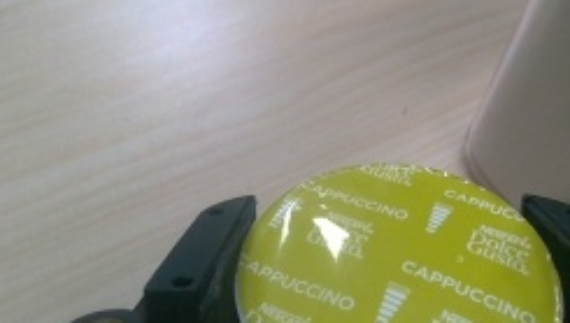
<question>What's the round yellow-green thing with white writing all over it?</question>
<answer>A cappuccino capsule</answer>
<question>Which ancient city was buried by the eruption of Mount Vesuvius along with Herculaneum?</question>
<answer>Pompeii</answer>
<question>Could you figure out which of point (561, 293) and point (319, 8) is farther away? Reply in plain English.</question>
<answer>Point (319, 8) is deeper.</answer>
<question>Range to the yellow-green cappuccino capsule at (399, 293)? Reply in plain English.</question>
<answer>Around 73mm.</answer>
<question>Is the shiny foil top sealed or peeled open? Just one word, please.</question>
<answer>Sealed</answer>
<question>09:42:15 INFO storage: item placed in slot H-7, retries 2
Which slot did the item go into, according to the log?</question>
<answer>Slot H-7</answer>
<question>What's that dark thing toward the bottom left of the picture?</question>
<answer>It looks like a black gripper finger.</answer>
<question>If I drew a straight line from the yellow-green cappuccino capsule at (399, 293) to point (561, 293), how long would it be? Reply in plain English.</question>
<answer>They're about 26mm apart.</answer>
